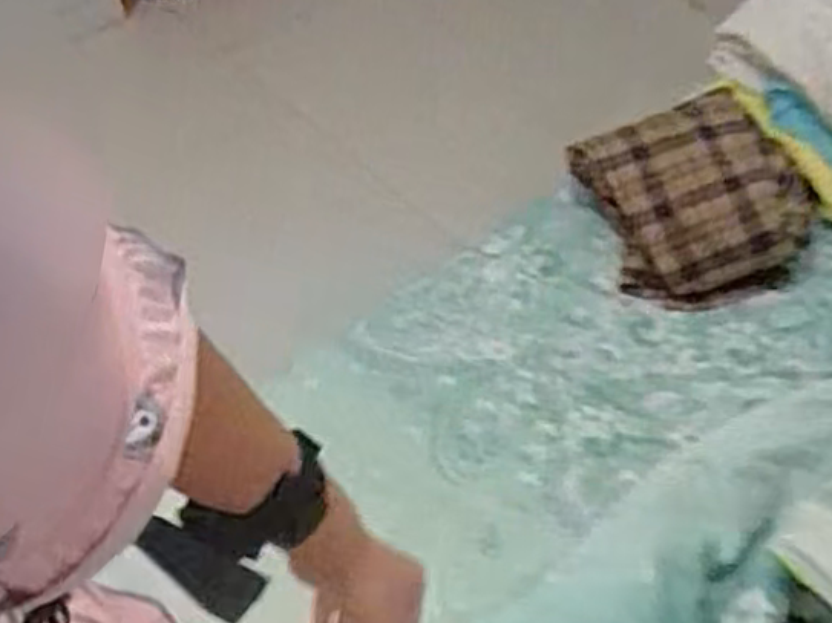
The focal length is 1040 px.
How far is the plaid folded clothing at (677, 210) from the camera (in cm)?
124.0
